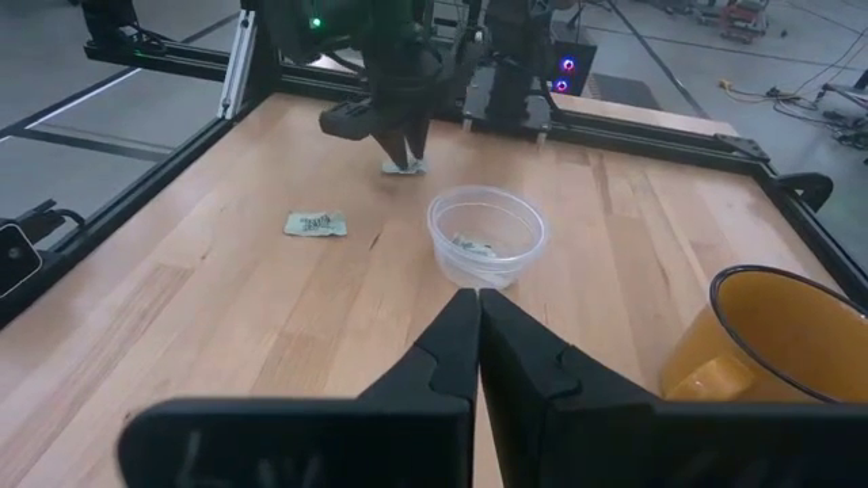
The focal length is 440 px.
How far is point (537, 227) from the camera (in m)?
0.392
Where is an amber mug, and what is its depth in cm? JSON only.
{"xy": [773, 344], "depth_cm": 32.0}
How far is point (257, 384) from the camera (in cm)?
30.0
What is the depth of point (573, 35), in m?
2.622
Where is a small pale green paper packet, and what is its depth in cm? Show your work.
Pixel: (318, 224)
Opposite edges: (285, 225), (344, 223)
Apparent span = √((344 - 285)² + (225 - 223)²) = 59 px
Physical span ≈ 5.7 cm
Distance = focal length · physical span / apparent span = 440 · 5.7 / 59 = 42.5 cm
